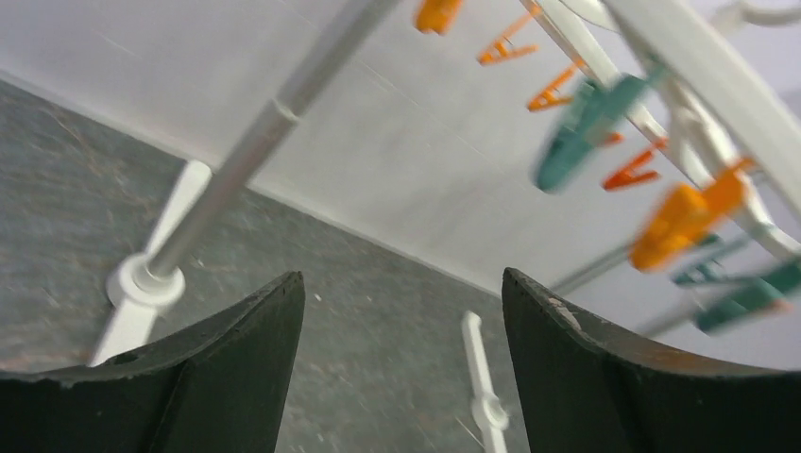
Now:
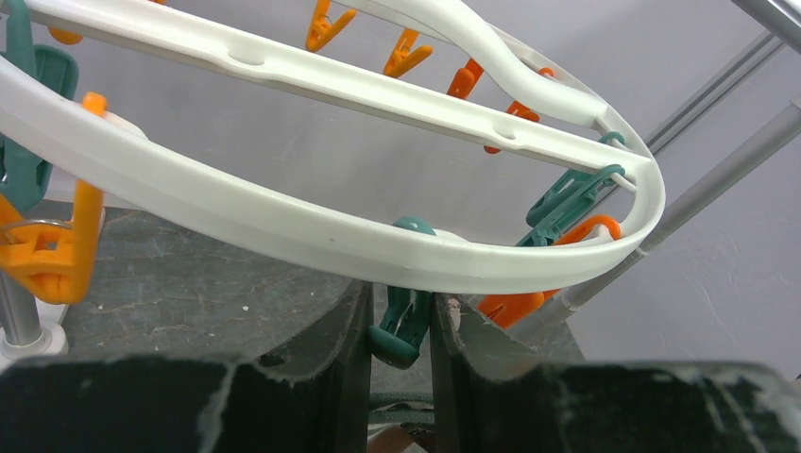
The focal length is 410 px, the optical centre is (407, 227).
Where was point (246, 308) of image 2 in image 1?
[318, 297]
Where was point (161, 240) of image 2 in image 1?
[249, 214]
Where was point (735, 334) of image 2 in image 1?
hidden
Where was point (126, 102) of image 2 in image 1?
[273, 80]
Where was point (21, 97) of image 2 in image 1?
[727, 80]
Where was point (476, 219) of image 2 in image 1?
[494, 266]
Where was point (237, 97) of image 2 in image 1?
[366, 104]
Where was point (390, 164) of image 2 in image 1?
[453, 198]
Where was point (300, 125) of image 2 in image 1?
[402, 143]
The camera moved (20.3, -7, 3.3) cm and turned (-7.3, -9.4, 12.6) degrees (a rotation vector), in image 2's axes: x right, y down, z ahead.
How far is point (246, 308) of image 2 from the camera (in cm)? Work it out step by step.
Match in image 1: (318, 297)
Lens distortion: small
With the camera's turn undone = (318, 297) rotated by (7.3, 9.4, -12.6) degrees = (398, 253)
Shift in x = 398 − 246 = 152 px
Pixels from centre = 398 − 407 = -9 px
Depth = (focal length × move right − pixels from centre × move ahead) ÷ shift = (410 × 20.3 − (-9) × 3.3) ÷ 152 = (8323 − (-29.7)) ÷ 152 = 8352.7 ÷ 152 = 55.0 cm
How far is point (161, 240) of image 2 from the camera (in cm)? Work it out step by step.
Match in image 1: (249, 214)
Lens distortion: small
With the camera's turn undone = (249, 214) rotated by (7.3, 9.4, -12.6) degrees = (316, 190)
Shift in x = 316 − 161 = 155 px
Pixels from centre = 316 − 407 = -91 px
Depth = (focal length × move right − pixels from centre × move ahead) ÷ shift = (410 × 20.3 − (-91) × 3.3) ÷ 155 = (8323 − (-300.3)) ÷ 155 = 8623.3 ÷ 155 = 55.6 cm
